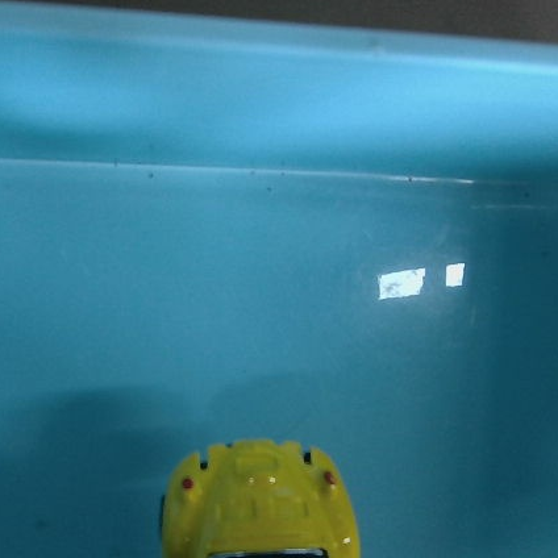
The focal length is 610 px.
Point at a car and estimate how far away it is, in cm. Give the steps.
Pixel: (258, 519)
Endpoints: (161, 530), (357, 530)
Size in pixels = 357 - 161 = 196 px
Physical size ≈ 4.4 cm
Distance = focal length · physical size / size in pixels = 610 · 4.4 / 196 = 13.7 cm
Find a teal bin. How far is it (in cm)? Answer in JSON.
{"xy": [96, 245], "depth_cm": 19.0}
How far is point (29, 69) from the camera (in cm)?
10.5
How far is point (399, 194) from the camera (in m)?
0.20
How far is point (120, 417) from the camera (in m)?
0.20
